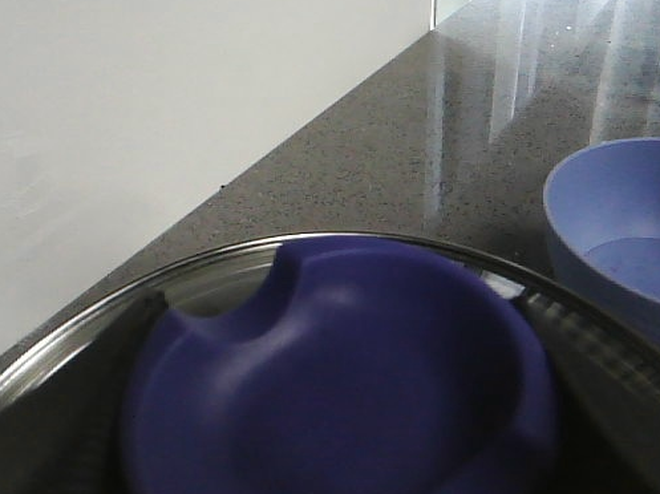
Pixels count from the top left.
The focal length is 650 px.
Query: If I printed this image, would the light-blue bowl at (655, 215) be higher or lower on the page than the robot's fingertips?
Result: In the image, the light-blue bowl at (655, 215) appears higher than the robot's fingertips.
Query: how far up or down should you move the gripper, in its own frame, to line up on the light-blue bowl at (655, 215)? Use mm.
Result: Move 104 mm down.
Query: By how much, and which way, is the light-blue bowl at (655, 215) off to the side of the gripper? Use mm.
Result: Probably 200 mm right.
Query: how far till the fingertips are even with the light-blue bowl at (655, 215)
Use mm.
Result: Close to 265 mm.
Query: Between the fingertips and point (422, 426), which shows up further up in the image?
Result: The fingertips are further up in the image.
